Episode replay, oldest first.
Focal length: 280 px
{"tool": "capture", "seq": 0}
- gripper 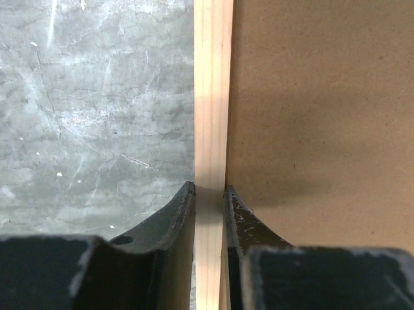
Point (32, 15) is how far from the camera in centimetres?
Around 12.4 centimeters.
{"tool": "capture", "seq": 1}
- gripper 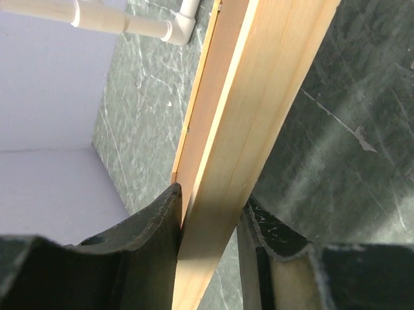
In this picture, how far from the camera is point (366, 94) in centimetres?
Around 28.4 centimeters.
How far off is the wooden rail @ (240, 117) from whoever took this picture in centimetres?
Around 9.0 centimeters.
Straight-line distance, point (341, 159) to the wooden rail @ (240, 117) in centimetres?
Around 26.1 centimeters.
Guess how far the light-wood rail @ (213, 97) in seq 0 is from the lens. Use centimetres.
Around 12.6 centimeters.
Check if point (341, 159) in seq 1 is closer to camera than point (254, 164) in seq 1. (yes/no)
No.
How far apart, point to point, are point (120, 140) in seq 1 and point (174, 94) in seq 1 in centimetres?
Around 25.0 centimeters.
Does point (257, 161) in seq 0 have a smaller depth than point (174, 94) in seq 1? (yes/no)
Yes.
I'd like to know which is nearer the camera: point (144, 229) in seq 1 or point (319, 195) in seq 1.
Point (144, 229) in seq 1.
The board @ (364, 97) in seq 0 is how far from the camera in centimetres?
Around 13.1 centimeters.
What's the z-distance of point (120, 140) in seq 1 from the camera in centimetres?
Around 71.4 centimeters.
